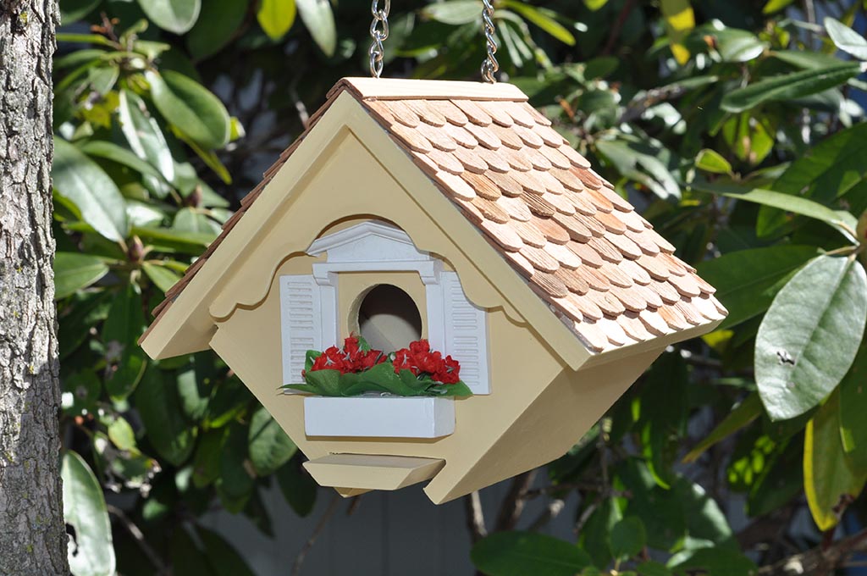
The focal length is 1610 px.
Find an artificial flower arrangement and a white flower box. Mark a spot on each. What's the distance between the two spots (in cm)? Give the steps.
Artificial flower arrangement: pixel (382, 371), depth ≈ 69.2 cm
White flower box: pixel (379, 417), depth ≈ 68.6 cm
Gap across the image ≈ 1.9 cm
Depth gap = 69.2 - 68.6 = 0.6 cm
Total distance = √(gap across the image² + depth gap²) = √(1.9² + 0.6²) = 2.0 cm
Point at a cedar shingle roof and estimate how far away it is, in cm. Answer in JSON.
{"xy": [532, 213], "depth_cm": 69.0}
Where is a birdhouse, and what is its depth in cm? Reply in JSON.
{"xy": [436, 278], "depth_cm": 69.2}
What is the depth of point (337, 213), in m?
0.70
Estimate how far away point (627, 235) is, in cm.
74.0
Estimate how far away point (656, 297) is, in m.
0.70
